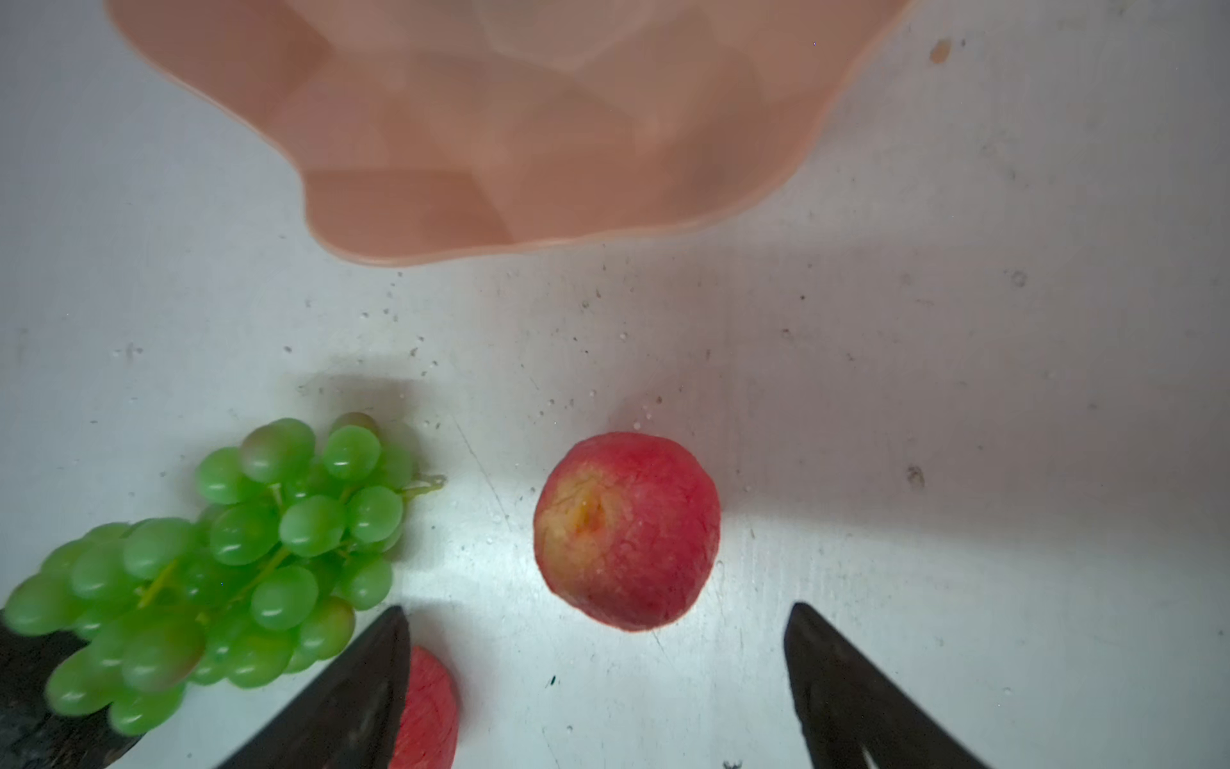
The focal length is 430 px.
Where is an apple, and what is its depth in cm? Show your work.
Position in the image: (630, 508)
Opposite edges: (539, 499), (715, 557)
Span in the image = √((715 - 539)² + (557 - 499)²) = 185 px
Actual span ≈ 5.4 cm
Distance from the camera = focal length × actual span / span in the image = 430 × 5.4 / 185 = 12.6 cm
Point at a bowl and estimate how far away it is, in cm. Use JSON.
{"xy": [476, 126], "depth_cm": 15.5}
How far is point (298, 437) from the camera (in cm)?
15.1
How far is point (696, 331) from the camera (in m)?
0.162
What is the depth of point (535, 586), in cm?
17.6
